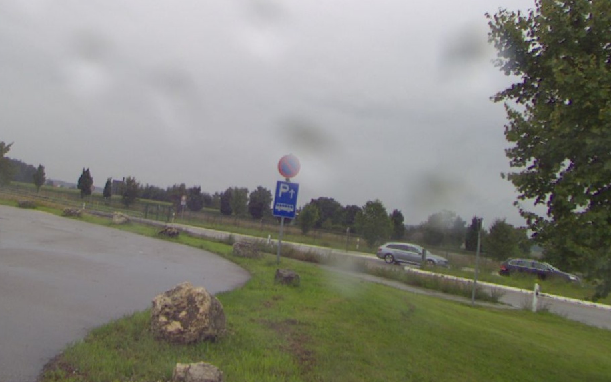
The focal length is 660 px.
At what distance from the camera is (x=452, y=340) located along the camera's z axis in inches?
382

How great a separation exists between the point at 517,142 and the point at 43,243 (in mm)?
10188

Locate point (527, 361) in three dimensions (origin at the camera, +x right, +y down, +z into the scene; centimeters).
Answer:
(297, 226, 971)

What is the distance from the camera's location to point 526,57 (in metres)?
8.90

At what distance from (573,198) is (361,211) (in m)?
55.1

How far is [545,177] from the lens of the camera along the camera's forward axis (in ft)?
33.2

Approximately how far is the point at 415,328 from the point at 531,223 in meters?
2.08

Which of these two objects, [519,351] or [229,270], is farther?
[229,270]

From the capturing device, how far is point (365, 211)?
6363 centimetres

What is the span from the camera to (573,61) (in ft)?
30.1

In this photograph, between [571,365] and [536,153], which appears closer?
[536,153]

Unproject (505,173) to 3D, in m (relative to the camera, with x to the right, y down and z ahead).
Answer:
(2.94, -0.27, 10.58)

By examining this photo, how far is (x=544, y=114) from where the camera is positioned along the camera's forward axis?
348 inches

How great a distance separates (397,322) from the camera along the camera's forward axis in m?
9.65

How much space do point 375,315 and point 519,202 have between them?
2377 millimetres

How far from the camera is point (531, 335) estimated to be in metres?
15.3

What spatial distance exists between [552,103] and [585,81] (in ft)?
2.75

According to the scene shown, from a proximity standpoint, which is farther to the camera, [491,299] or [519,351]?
[491,299]

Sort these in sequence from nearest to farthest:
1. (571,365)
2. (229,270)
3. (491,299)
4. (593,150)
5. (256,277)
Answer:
1. (593,150)
2. (571,365)
3. (256,277)
4. (229,270)
5. (491,299)

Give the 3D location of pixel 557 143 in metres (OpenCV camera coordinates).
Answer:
(3.10, -0.57, 8.92)

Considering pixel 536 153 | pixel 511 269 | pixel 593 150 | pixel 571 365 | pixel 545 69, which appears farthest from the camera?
pixel 511 269

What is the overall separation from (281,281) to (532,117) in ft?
16.8

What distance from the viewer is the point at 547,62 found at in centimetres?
902
